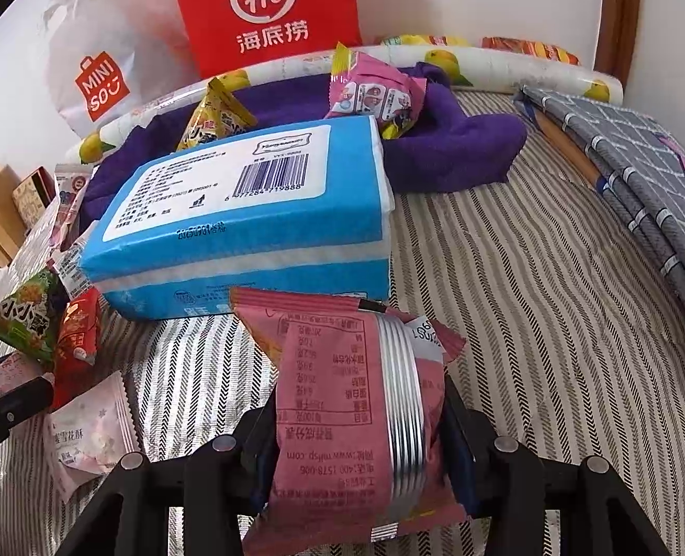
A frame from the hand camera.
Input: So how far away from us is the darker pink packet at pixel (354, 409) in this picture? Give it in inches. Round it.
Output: approximately 3 in
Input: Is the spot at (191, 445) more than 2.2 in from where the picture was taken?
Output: yep
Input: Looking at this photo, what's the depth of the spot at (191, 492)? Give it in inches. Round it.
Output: approximately 2 in
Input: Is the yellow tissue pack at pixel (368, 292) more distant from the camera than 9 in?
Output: I can't spot any yellow tissue pack.
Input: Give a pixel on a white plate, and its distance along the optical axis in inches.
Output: No white plate in view, so I can't say.
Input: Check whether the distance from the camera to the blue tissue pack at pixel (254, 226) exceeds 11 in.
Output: nope
